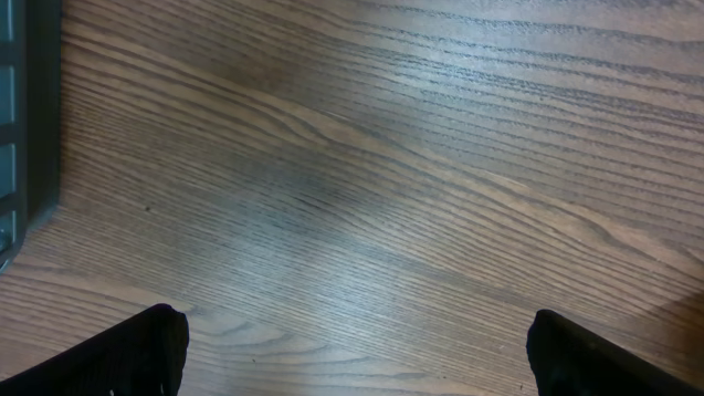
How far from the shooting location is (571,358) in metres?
0.077

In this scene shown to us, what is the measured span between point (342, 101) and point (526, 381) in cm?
25.8

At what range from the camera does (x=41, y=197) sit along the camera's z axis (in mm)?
210

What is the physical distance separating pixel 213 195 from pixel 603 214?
251mm

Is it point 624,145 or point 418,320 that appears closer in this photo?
point 624,145

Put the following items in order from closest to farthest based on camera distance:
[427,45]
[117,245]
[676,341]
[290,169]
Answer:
1. [427,45]
2. [290,169]
3. [117,245]
4. [676,341]

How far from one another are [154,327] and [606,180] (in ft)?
0.822

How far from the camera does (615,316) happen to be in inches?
10.17

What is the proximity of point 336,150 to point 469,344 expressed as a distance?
7.00 inches

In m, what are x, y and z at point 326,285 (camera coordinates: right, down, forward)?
(-0.018, 0.061, 0.251)

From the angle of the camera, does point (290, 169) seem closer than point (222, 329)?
Yes

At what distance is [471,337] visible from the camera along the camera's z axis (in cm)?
26.7

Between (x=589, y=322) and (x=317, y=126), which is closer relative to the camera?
(x=317, y=126)

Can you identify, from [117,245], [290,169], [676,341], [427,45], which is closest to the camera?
[427,45]

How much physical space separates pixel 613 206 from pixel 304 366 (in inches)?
9.70

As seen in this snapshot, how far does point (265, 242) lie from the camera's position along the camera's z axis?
0.240 meters

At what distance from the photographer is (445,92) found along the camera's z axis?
0.669 ft

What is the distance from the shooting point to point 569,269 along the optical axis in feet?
0.802

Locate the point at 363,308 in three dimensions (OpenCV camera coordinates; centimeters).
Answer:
(0.8, 7.9, 25.8)

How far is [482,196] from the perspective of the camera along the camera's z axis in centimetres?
22.6

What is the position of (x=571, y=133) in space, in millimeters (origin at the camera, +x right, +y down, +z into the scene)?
(131, -39, 211)

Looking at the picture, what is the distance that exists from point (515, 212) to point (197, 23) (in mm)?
218

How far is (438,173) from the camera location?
221 millimetres
